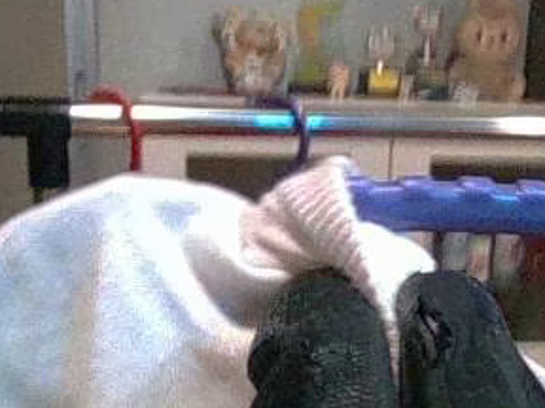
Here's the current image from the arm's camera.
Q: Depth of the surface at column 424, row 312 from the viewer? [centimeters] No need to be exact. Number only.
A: 8
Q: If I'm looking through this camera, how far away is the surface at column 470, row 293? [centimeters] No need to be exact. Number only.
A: 8
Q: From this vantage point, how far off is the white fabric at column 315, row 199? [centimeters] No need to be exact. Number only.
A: 10
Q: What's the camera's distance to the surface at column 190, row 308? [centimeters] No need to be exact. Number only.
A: 12
